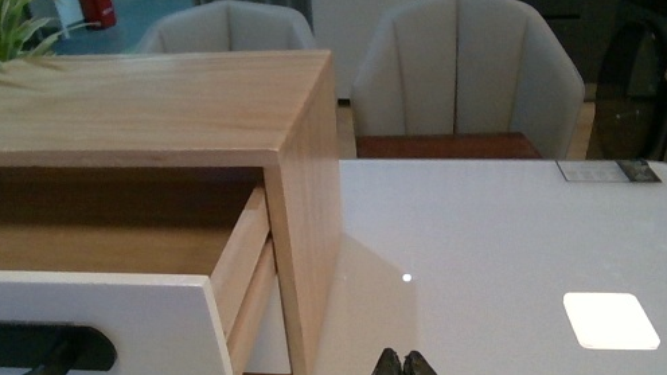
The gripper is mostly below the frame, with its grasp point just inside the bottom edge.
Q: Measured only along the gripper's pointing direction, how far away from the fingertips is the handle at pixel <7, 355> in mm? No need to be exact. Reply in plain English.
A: 123mm ahead.
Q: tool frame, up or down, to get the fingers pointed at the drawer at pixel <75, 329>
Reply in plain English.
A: It's down in the gripper's frame.
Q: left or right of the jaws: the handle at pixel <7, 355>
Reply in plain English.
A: Should be left.
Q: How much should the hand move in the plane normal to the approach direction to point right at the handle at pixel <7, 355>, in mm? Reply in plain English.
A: Go 180mm to the left and 107mm down.
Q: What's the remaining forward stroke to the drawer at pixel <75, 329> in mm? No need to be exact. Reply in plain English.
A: The drawer at pixel <75, 329>: 124mm.
